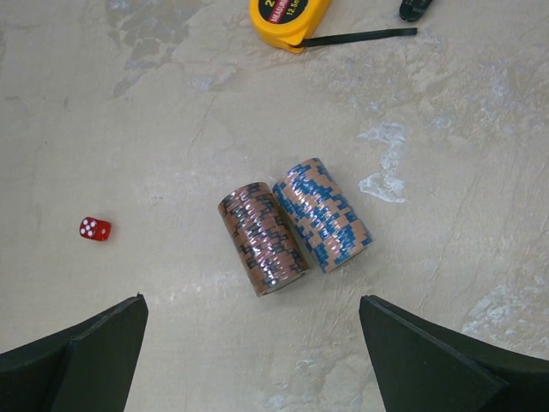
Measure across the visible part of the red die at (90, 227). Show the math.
Actual size ≈ 2.3 cm
Opposite edges: (80, 225), (109, 232)
Apparent size = √((109 - 80)² + (232 - 225)²) = 30 px
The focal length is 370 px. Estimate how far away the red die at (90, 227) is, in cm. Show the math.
Depth = focal length · actual size / apparent size = 370 · 2.3 / 30 = 28.4 cm
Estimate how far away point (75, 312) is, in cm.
31.4
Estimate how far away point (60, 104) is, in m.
0.357
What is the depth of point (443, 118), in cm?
25.9
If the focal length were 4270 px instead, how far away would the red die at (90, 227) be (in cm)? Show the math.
Depth = focal length · actual size / apparent size = 4270 · 2.3 / 30 = 327.4 cm
